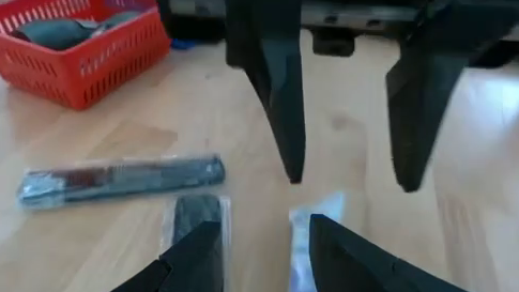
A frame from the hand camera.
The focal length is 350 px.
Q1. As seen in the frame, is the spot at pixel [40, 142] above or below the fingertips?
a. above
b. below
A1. a

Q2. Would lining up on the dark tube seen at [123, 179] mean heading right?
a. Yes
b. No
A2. b

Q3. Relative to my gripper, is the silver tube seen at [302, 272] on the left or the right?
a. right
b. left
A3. a

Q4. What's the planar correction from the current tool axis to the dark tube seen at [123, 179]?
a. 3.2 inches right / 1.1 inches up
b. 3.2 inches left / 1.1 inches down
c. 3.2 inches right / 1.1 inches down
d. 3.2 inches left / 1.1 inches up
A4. b

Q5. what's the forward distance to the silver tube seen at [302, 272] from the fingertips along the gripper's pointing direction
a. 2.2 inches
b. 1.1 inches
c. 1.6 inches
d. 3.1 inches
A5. a

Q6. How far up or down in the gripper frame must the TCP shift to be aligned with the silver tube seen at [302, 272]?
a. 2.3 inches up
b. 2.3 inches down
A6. b

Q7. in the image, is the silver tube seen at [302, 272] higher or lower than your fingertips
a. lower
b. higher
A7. a

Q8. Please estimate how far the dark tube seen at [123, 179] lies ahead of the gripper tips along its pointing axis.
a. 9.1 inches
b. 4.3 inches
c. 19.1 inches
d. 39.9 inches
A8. b

